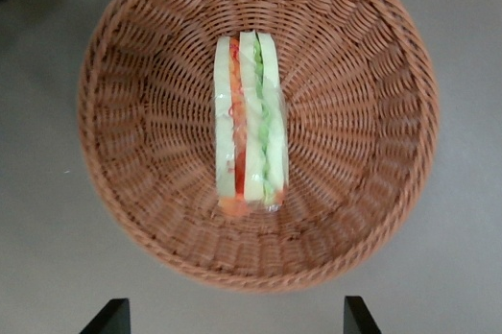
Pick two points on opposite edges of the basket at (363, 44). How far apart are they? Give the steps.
Physical size ~ 28.9 cm
Edges: (79, 111), (438, 111)
Size in the image = 438 - 79 = 359 px
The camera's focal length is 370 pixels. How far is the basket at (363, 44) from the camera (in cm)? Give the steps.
Distance from the camera = focal length * physical size / size in the image = 370 * 28.9 / 359 = 29.8 cm
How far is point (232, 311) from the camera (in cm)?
40.0
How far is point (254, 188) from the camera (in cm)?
25.1
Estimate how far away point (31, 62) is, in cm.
34.8
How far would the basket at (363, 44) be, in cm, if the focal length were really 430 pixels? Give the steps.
Distance from the camera = focal length * physical size / size in the image = 430 * 28.9 / 359 = 34.6 cm
